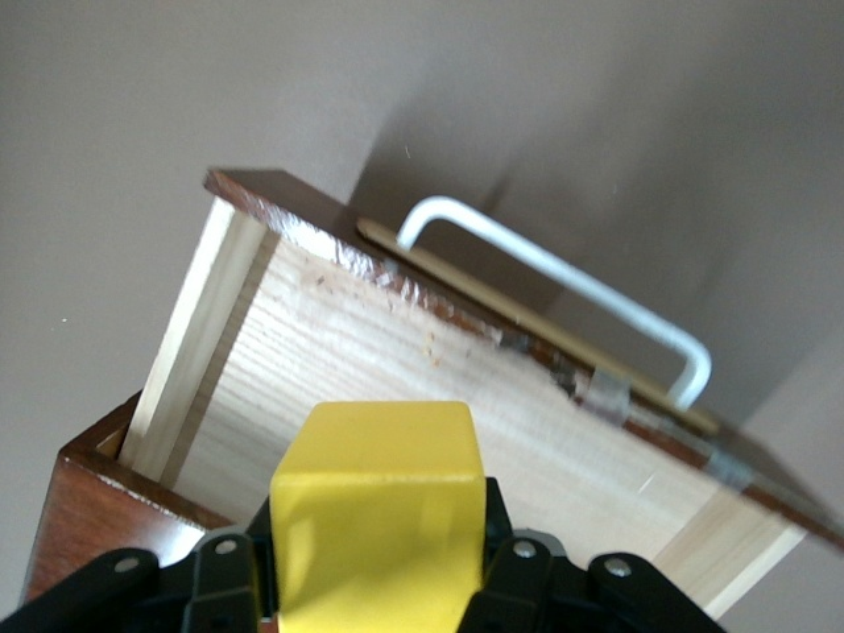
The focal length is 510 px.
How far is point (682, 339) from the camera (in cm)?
24.2
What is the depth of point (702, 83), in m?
0.330
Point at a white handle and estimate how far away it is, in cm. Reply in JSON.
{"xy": [438, 207], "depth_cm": 23.9}
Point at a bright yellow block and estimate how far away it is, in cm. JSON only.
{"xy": [379, 487], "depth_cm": 11.6}
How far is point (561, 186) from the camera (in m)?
0.366
